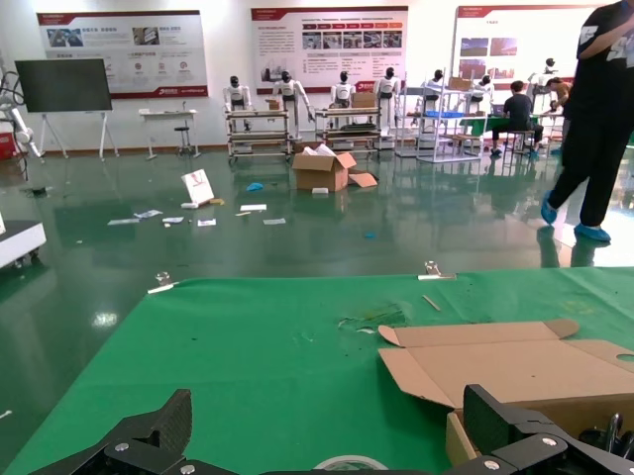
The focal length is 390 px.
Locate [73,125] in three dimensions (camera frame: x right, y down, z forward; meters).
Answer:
(-3.522, -1.619, 5.635)

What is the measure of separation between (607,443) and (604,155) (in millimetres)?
2523

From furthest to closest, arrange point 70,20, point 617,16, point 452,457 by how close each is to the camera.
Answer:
point 70,20
point 617,16
point 452,457

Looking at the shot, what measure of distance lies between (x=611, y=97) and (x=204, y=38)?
16.069 ft

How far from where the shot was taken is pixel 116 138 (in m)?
5.76

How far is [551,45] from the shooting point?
539.8cm

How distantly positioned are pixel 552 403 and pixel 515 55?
6310 mm

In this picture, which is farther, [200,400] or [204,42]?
[204,42]

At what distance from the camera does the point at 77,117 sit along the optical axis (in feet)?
18.39

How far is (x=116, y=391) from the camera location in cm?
52.4

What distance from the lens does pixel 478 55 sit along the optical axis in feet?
18.24

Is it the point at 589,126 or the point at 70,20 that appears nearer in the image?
the point at 589,126

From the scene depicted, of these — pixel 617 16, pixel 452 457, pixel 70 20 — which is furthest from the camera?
pixel 70 20

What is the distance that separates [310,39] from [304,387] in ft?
18.92

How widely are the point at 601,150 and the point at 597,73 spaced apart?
0.45 m

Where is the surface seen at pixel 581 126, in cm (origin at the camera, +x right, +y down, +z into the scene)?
(160.3, -65.9, 231.1)

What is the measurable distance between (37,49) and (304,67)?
360.7 centimetres

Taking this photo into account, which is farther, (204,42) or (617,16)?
(204,42)

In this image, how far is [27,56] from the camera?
17.068ft

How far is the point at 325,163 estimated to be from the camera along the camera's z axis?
13.197 feet

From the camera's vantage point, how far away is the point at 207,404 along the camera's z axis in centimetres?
49.9

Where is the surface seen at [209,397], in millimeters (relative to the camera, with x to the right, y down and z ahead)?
(-138, 213, 510)

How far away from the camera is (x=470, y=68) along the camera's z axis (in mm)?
5599
